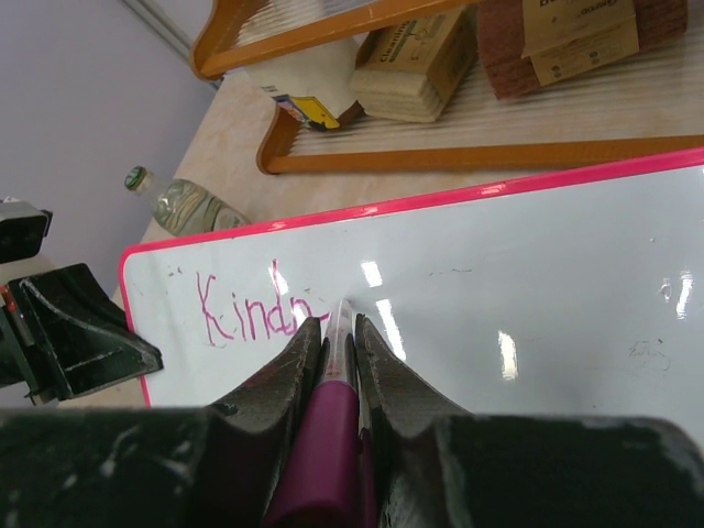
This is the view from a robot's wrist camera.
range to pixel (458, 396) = 19.1 centimeters
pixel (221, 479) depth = 3.9 centimeters
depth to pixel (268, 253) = 24.4 centimeters
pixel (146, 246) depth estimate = 31.1 centimeters
